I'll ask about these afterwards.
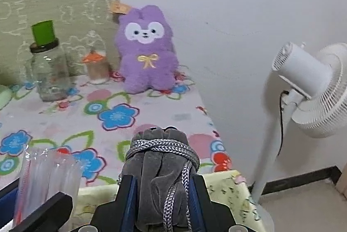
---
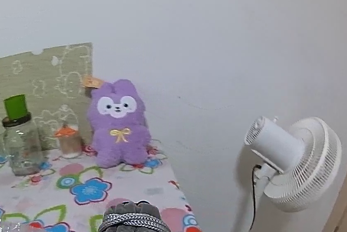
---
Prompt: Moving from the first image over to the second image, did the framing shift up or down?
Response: Up.

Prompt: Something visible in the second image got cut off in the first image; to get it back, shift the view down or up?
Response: Up.

